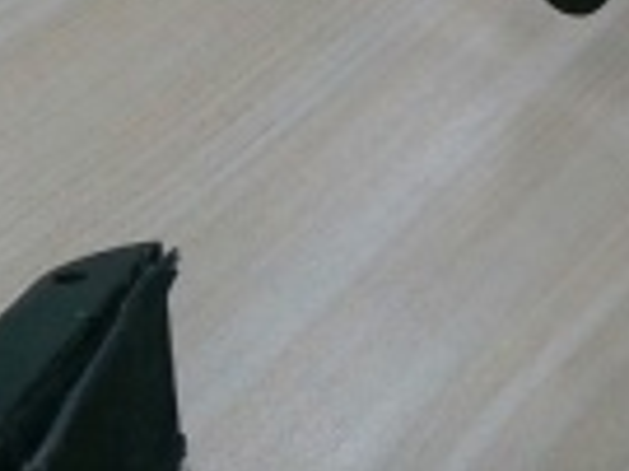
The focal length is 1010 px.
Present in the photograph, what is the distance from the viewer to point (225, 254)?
6.38 inches

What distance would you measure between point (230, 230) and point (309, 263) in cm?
1.4

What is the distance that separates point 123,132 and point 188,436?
2.28 inches

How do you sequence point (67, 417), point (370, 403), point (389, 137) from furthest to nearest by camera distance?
point (389, 137) → point (370, 403) → point (67, 417)

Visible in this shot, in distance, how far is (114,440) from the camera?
85 millimetres

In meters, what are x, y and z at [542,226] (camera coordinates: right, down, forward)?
(0.037, -0.001, 0.160)

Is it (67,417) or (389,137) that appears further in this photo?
(389,137)

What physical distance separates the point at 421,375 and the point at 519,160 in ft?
0.142

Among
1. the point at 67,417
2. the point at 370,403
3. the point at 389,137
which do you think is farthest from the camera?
the point at 389,137

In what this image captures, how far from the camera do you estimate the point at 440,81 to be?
0.179 meters

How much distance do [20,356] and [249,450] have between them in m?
0.069

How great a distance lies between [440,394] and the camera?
0.145 m

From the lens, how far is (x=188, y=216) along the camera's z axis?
16.7cm

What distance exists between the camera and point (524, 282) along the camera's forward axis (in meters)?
0.155

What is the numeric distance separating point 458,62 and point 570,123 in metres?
0.024

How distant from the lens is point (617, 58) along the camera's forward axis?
0.587ft

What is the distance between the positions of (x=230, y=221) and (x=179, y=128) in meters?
0.022

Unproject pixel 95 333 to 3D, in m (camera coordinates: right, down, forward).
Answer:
(-0.017, 0.008, 0.084)

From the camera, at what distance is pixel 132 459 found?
8.9 centimetres

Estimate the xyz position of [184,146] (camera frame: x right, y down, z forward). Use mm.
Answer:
(-21, -15, 175)

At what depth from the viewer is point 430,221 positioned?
0.162 metres
